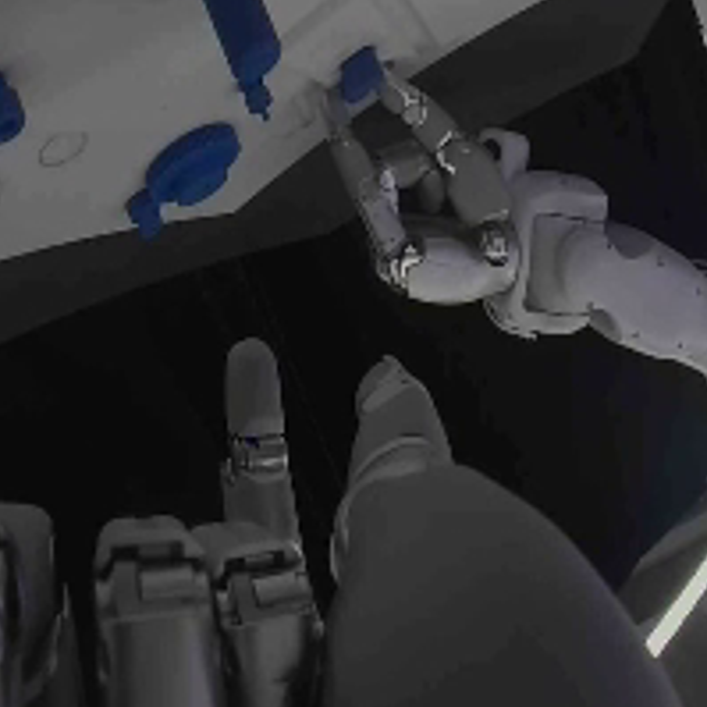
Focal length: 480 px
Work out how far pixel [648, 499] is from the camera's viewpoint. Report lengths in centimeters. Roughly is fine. About 127 cm
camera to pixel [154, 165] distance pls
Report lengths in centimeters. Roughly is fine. About 27 cm
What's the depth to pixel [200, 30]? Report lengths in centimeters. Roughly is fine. About 18 cm
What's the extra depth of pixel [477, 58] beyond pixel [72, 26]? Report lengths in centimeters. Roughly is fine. About 28 cm
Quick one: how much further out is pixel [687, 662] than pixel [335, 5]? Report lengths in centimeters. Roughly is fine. About 162 cm
